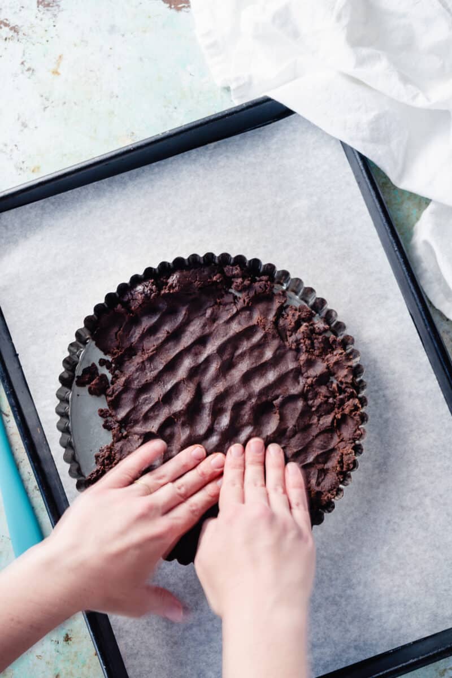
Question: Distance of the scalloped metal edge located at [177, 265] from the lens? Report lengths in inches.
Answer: 28.7 inches.

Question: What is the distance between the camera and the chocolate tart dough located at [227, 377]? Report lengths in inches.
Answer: 28.0 inches.

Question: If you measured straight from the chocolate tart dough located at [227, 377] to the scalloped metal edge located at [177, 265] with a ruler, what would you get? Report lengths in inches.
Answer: 4.0 inches.

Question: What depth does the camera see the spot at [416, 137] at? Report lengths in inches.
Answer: 31.0 inches.

